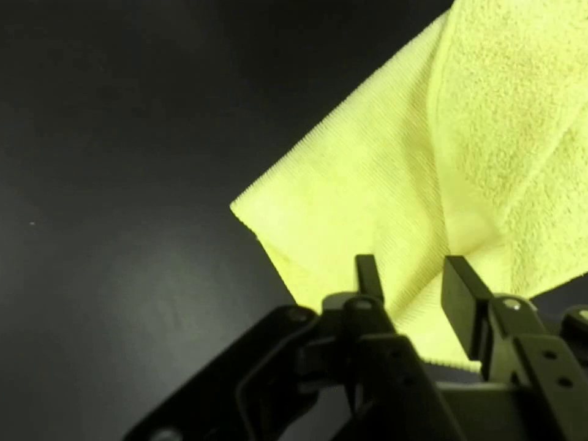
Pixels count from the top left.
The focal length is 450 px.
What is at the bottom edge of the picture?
A black robot gripper

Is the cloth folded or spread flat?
Partly folded over

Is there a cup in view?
No

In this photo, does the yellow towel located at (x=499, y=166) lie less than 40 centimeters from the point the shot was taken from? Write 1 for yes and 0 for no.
1

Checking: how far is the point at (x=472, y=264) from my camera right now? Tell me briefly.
The point at (x=472, y=264) sits about 22.7 centimeters away.

